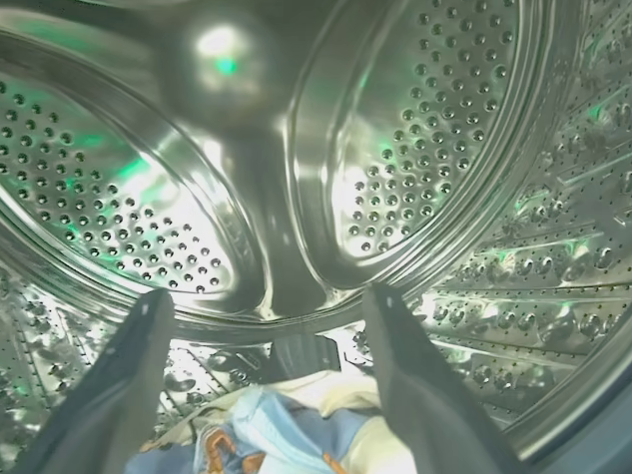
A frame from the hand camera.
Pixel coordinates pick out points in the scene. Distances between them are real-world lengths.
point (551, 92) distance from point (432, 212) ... 12 centimeters
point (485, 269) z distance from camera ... 36 centimeters
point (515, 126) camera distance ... 37 centimeters
